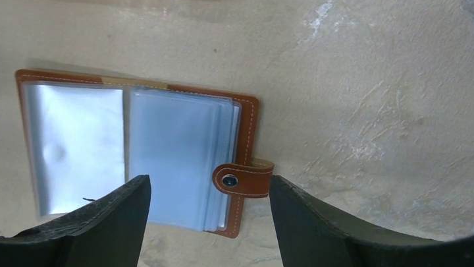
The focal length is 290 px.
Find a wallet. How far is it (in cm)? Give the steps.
Pixel: (115, 128)
Opposite edges: (25, 140), (273, 168)
Size in the image = sqrt((273 - 25)^2 + (168 - 140)^2) = 250 px
Physical size ≈ 16.0 cm
Distance from the camera = focal length * physical size / size in the image = 290 * 16.0 / 250 = 18.6 cm
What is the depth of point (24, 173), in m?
0.230
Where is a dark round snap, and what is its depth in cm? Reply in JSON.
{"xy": [229, 179], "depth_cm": 17.3}
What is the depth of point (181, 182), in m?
0.191
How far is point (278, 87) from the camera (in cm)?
17.1
